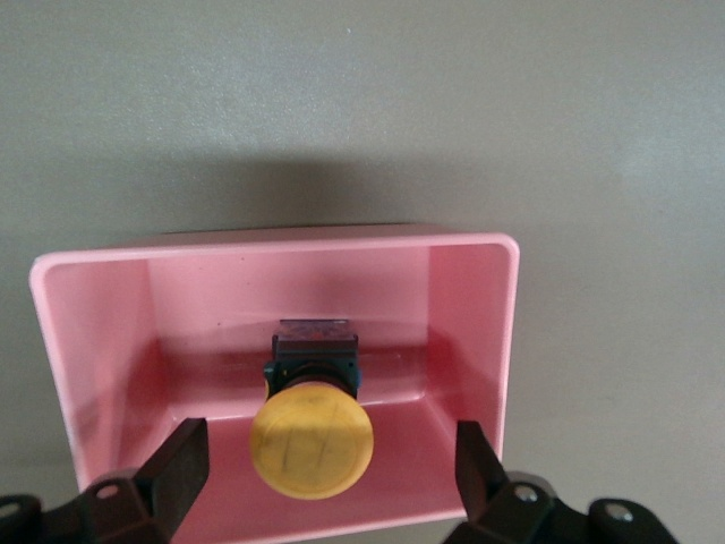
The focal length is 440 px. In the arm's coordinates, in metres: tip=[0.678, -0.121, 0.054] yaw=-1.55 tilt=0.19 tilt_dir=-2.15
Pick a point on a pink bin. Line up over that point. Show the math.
Pink bin: at (487, 329)
Spot straight below the gripper: (336, 433)
Offset right in the image ≈ 0.057 m
Offset up in the image ≈ 0.038 m
Image right, in the arm's axes = (cos(yaw), sin(yaw)) = (cos(-1.55), sin(-1.55)) = (0.021, -1.000)
Image up, in the arm's axes = (-sin(yaw), cos(yaw)) = (1.000, 0.021)
Move = offset right · image right + offset up · image up = 0.057 · (0.021, -1.000) + 0.038 · (1.000, 0.021) = (0.039, -0.056) m
New position = tip + move = (0.678, -0.121) + (0.039, -0.056) = (0.717, -0.177) m
Length of the move = √(0.039² + (-0.056)²) = 0.068 m
Lined up to begin with (within 0.02 m)? 0.068 ≥ 0.02, so no
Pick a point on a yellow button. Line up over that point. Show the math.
Yellow button: at (312, 444)
Spot straight below the gripper: (336, 433)
Offset right in the image ≈ -0.010 m
Offset up in the image ≈ 0.015 m (as if seen from straight overhead; perspective puts the point's pixel below the landing spot)
Image right, in the arm's axes = (cos(yaw), sin(yaw)) = (cos(-1.55), sin(-1.55)) = (0.021, -1.000)
Image up, in the arm's axes = (-sin(yaw), cos(yaw)) = (1.000, 0.021)
Move = offset right · image right + offset up · image up = -0.010 · (0.021, -1.000) + 0.015 · (1.000, 0.021) = (0.015, 0.010) m
New position = tip + move = (0.678, -0.121) + (0.015, 0.010) = (0.693, -0.111) m
Length of the move = √(0.015² + 0.010²) = 0.018 m
Lined up to begin with (within 0.02 m)? 0.018 < 0.02, so yes
